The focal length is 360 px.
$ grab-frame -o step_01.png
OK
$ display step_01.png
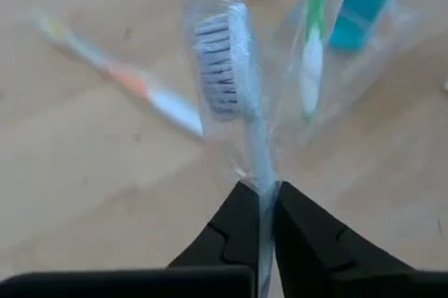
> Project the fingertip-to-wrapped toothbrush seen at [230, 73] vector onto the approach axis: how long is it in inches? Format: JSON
{"answer_in": 0.5}
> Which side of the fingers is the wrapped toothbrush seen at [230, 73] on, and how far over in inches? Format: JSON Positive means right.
{"right_in": -0.4}
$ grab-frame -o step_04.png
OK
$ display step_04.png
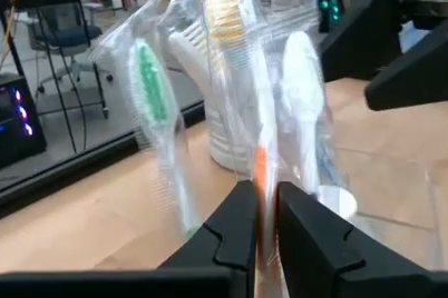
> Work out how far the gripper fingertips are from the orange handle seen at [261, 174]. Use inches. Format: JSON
{"answer_in": 0.3}
